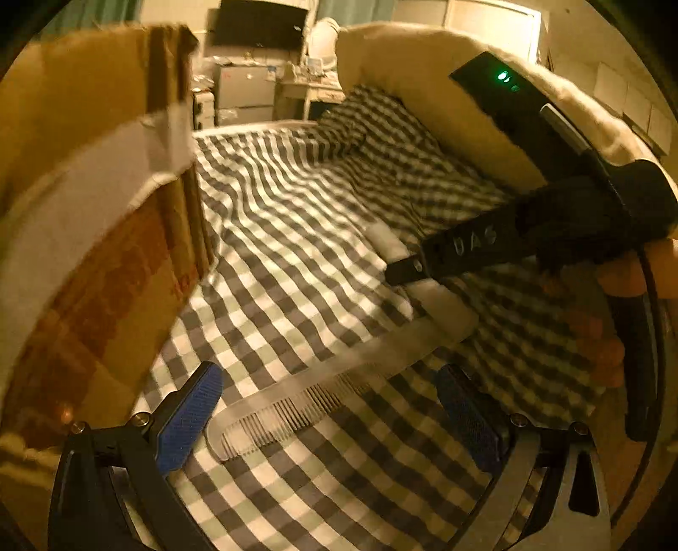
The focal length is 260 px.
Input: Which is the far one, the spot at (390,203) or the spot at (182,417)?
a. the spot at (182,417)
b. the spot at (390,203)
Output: b. the spot at (390,203)
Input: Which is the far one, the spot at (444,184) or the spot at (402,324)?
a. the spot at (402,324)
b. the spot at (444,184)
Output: b. the spot at (444,184)
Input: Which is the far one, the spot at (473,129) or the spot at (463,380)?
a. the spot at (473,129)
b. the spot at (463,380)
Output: a. the spot at (473,129)
